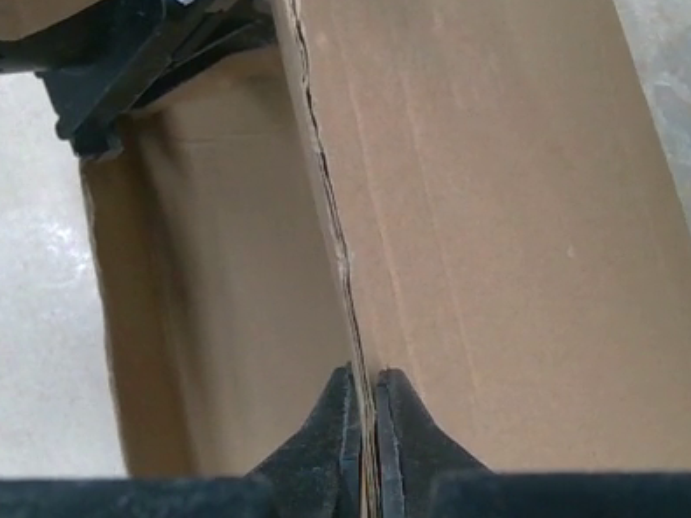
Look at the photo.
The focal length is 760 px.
Operator: How far is the box at 502,146 from where the picture was taken? Tell me briefly.
Robot: The depth is 0.180 m.
Operator: Please compute the straight-line distance between point 55,385 and the box at 502,146. Tell me briefly.
Robot: Around 0.255 m, point to point.
Operator: Does point 65,67 or point 55,385 sit farther from the camera? Tell me briefly.
Robot: I think point 55,385.
Operator: What's the spatial distance between point 147,233 and point 200,146? Tell me briefly.
Robot: Looks like 0.044 m.
Operator: Is point 651,370 in front of point 251,382, as seen from the camera?
Robot: Yes.
Operator: Let me know the depth of point 42,251. Tell me briefly.
Robot: I'd estimate 0.355 m.
Operator: How far is point 147,233 from where the picture was taken? Tell me briefly.
Robot: Depth: 0.283 m.
